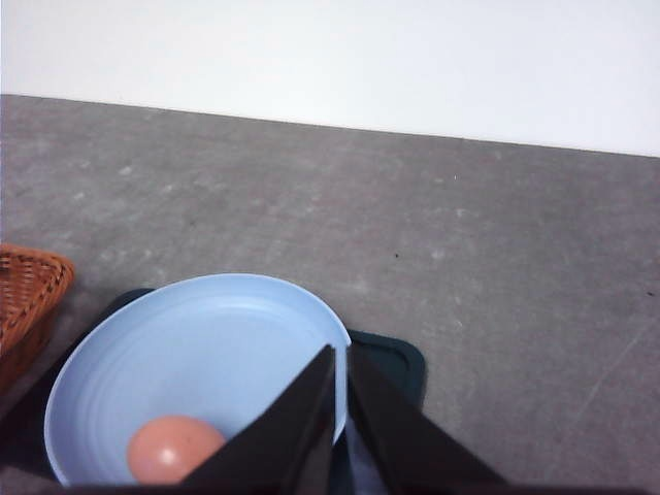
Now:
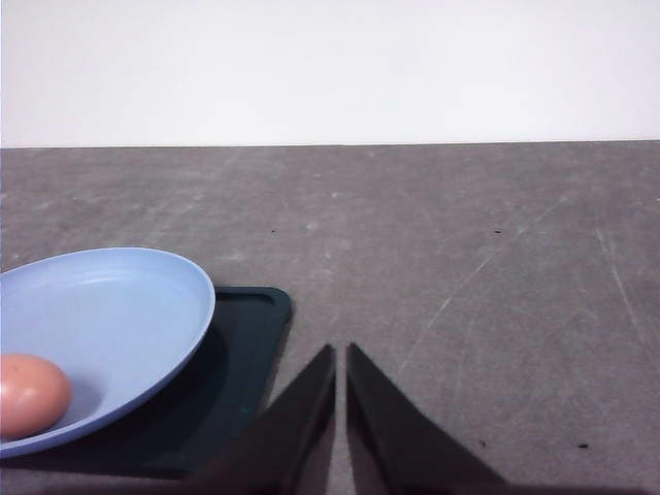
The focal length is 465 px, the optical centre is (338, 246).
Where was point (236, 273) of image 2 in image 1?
[363, 310]
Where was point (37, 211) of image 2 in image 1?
[163, 196]
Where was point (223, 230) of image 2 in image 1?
[345, 247]
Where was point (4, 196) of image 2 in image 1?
[129, 170]
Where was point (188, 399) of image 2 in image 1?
[330, 474]
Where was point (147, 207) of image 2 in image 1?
[268, 205]
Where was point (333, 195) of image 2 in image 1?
[459, 212]
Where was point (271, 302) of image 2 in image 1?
[405, 362]
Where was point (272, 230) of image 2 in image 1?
[396, 254]
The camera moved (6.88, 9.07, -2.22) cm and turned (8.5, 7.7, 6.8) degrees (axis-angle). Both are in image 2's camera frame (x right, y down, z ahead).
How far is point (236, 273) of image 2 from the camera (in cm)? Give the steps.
Match in image 1: (363, 310)
Lens distortion: small
Corrected for the turn = (363, 310) rotated by (-8.5, -7.7, -6.8) degrees = (312, 383)
Shift in y = 383 - 273 = 110 px
Pixels from centre = 383 - 246 = 137 px
Depth = (focal length · move down - pixels from centre · move ahead) / shift = (465 · 9.07 - 137 · (-2.22)) / 110 = (4217.55 - (-304.14)) / 110 = 4521.69 / 110 = 41.1 cm
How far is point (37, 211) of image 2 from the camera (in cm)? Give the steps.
Match in image 1: (163, 196)
Lens distortion: small
Corrected for the turn = (163, 196) rotated by (-8.5, -7.7, -6.8) degrees = (87, 290)
Shift in y = 290 - 211 = 79 px
Pixels from centre = 290 - 246 = 44 px
Depth = (focal length · move down - pixels from centre · move ahead) / shift = (465 · 9.07 - 44 · (-2.22)) / 79 = (4217.55 - (-97.68)) / 79 = 4315.23 / 79 = 54.6 cm
